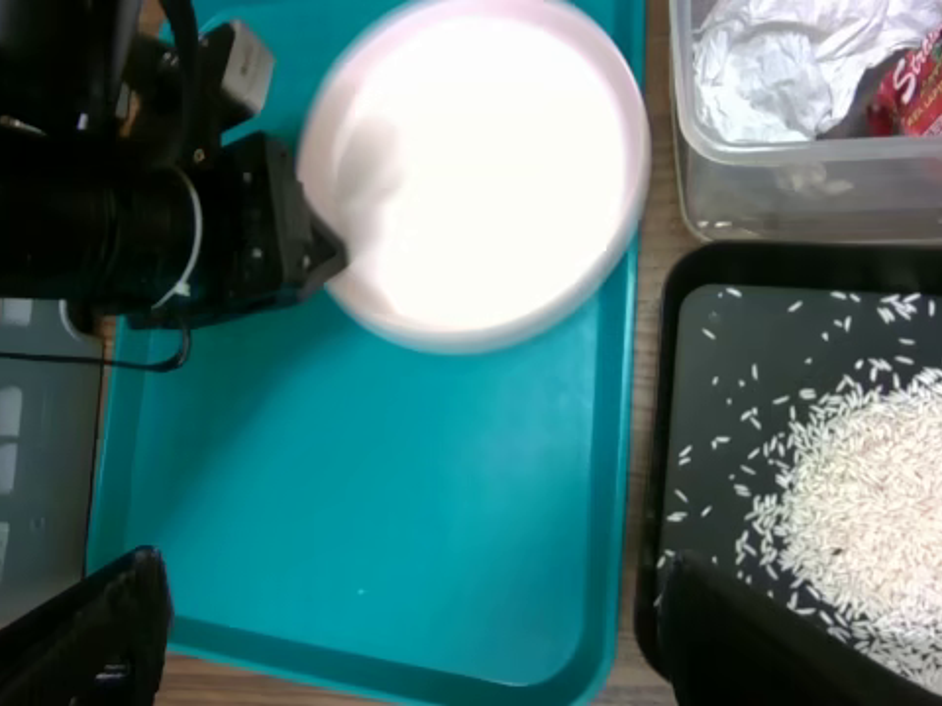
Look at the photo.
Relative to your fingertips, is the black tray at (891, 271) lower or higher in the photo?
higher
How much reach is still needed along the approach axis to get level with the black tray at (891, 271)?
7.6 in
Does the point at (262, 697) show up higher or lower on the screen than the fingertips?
lower
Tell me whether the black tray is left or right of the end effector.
right
